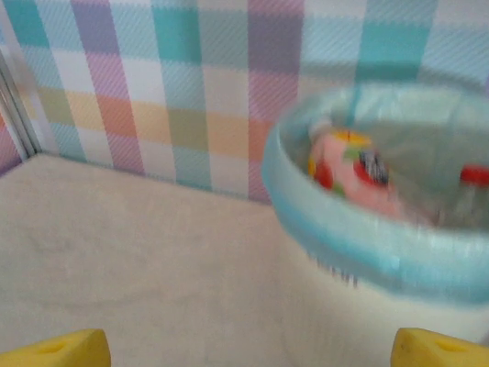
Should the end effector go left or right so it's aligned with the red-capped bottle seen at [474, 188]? Right
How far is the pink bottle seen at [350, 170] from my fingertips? 25.4 centimeters
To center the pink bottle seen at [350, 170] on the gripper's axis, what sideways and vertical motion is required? Right 9.1 centimeters, down 3.5 centimeters
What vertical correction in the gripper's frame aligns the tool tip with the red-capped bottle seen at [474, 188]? Down 7.5 centimeters
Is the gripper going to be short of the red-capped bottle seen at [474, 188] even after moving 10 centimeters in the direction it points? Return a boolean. True
